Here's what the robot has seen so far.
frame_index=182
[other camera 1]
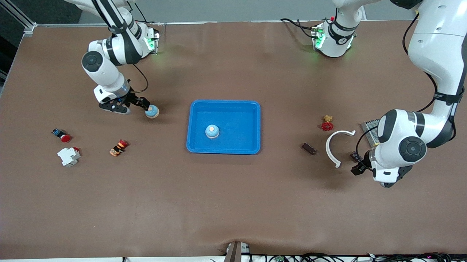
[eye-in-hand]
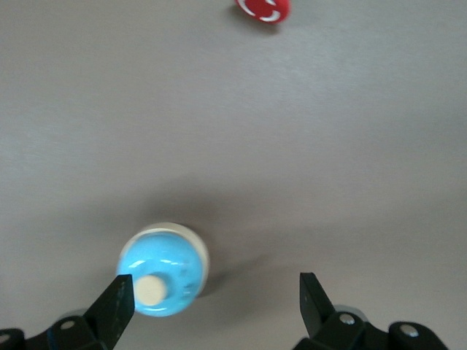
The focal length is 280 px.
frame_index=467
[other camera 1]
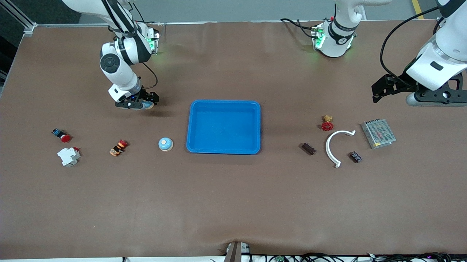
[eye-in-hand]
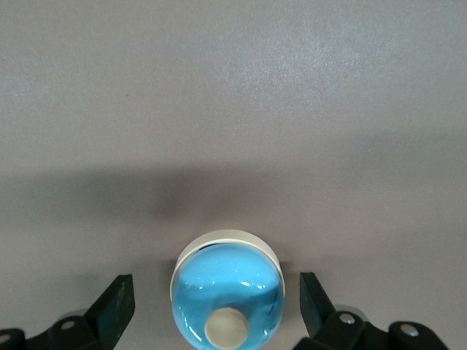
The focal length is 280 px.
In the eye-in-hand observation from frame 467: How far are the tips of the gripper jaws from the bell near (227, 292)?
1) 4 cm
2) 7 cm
1) 4 cm
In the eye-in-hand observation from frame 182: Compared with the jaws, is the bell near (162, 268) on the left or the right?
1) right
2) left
2) left
